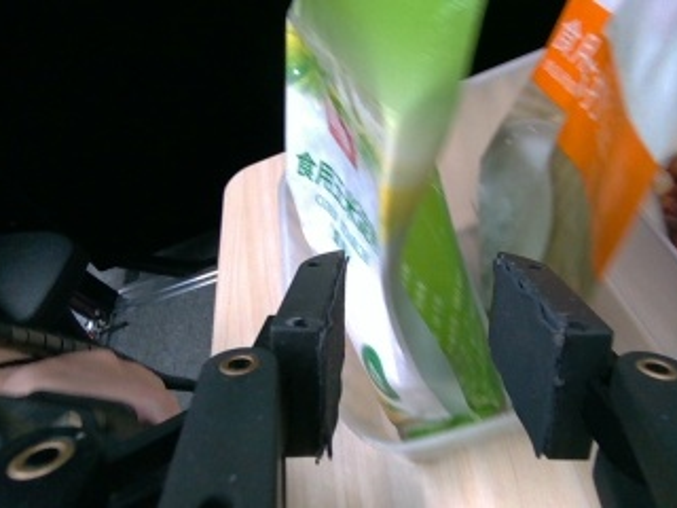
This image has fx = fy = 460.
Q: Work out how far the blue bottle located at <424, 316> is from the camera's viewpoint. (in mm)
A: Not in this picture.
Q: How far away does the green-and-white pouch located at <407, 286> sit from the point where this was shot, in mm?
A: Around 153 millimetres.
